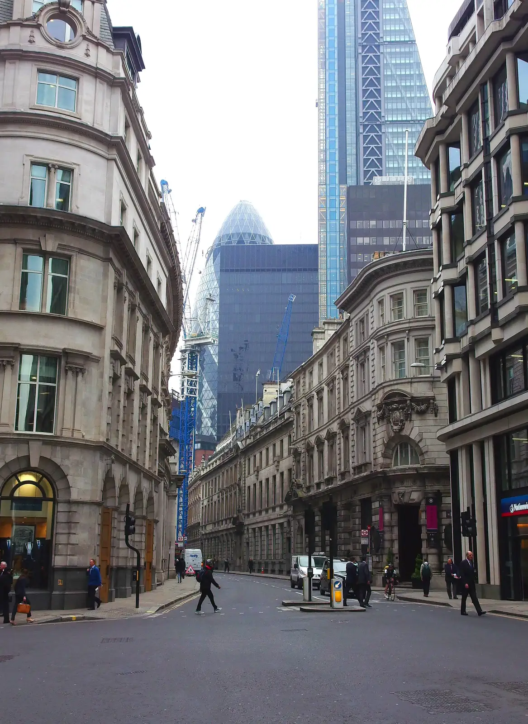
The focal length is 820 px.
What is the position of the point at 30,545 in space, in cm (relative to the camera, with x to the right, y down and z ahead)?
(-845, 666, 2969)

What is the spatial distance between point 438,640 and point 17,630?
11.5 metres

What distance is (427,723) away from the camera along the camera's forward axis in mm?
8898

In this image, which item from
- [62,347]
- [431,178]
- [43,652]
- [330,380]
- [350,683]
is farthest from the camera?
[330,380]

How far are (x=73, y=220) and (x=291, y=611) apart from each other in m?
16.7

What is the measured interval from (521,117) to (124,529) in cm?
2439

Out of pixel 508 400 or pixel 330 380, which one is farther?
pixel 330 380

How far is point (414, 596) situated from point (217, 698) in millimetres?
29476

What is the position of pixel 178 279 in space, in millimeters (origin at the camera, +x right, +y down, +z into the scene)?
(-6575, -6314, 63062)

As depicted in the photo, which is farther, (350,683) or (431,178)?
(431,178)

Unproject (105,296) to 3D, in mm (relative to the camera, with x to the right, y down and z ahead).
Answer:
(-6426, -2645, 33188)

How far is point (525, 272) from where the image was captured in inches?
1282

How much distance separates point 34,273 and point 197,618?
47.8 ft

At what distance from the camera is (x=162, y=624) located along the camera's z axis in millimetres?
23062

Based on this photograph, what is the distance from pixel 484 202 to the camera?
3703 cm

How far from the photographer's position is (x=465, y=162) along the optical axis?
39.4 metres

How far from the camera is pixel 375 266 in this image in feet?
179

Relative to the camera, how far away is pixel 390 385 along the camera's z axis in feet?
172

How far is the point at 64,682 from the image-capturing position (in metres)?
12.1

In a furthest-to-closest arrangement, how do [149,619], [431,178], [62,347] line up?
[431,178], [62,347], [149,619]

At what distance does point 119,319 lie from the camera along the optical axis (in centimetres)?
3597

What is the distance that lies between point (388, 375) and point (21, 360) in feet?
92.1

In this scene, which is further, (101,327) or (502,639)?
(101,327)
